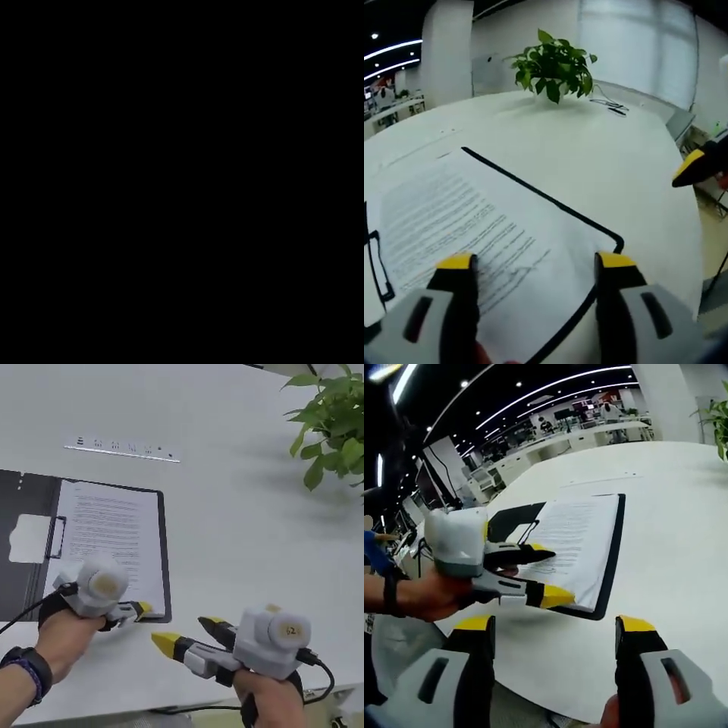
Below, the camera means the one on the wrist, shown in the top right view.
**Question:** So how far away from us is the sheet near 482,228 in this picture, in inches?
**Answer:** 5.5 in.

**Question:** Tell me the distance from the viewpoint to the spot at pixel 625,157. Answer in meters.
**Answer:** 0.310 m.

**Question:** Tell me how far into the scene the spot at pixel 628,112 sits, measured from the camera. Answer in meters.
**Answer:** 0.849 m.

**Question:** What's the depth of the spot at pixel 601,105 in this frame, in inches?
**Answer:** 33.3 in.

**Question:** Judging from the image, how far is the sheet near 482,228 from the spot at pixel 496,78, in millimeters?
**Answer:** 3233 mm.

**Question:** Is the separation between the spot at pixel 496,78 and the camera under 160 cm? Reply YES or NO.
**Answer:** NO.

